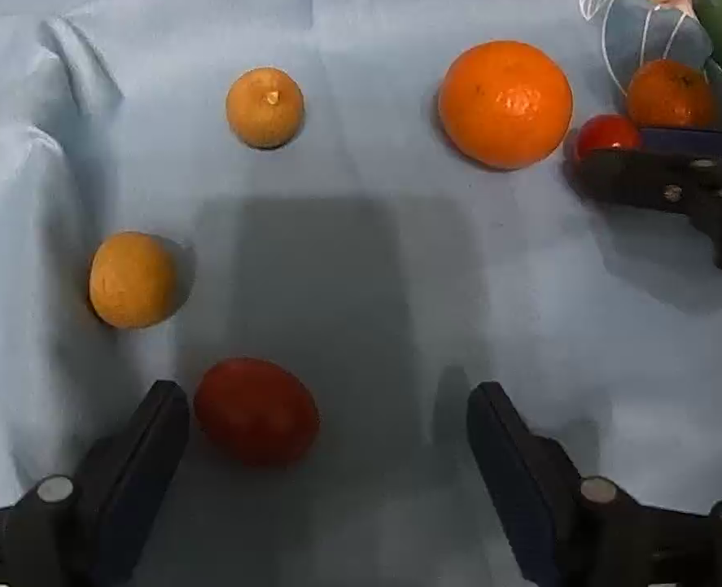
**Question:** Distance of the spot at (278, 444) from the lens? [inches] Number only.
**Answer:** 4.3

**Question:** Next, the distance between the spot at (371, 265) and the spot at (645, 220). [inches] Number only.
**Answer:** 4.3

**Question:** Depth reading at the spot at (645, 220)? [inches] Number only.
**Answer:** 6.6

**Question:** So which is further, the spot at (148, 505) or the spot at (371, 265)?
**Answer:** spot at (371, 265)

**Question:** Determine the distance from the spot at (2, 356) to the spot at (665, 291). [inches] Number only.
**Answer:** 8.0

